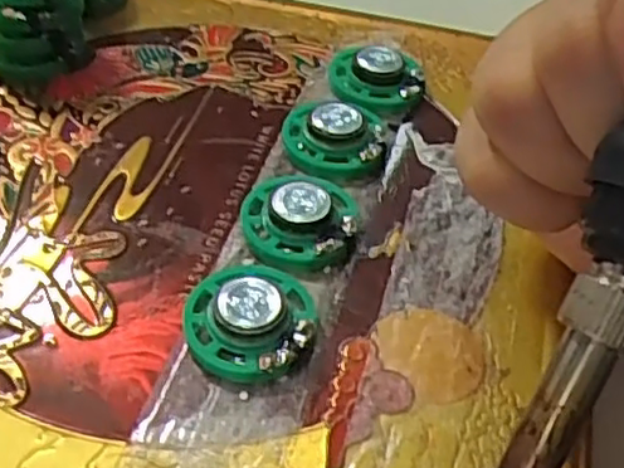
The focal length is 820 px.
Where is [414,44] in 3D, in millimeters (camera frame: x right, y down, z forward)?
(33, -60, 262)

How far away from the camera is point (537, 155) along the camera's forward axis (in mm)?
142

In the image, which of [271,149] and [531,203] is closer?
[531,203]

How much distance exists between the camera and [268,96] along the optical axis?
0.237 m

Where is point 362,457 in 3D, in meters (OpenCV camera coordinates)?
(0.010, 0.043, 0.157)

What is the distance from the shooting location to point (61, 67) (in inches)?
9.36

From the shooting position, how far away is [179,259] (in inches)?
7.46

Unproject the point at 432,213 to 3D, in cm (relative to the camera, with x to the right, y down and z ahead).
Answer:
(3.0, -0.5, 20.5)

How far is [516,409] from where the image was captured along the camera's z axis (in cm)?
16.8

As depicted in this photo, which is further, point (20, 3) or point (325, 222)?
point (20, 3)

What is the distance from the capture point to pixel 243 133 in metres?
0.223

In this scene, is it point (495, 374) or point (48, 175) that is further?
point (48, 175)

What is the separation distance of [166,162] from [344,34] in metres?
0.084

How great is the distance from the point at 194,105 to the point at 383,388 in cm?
10.7

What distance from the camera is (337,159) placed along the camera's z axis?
0.698ft

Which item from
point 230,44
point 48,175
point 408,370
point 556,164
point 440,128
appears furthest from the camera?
point 230,44

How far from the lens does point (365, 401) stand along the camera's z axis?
0.165m

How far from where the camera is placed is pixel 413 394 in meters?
0.167

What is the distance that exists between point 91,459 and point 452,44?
0.566ft

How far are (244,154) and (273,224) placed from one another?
0.110ft

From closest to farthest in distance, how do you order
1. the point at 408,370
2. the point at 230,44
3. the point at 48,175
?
the point at 408,370 < the point at 48,175 < the point at 230,44

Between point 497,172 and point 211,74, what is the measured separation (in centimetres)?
11.9

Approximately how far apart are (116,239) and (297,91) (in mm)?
77
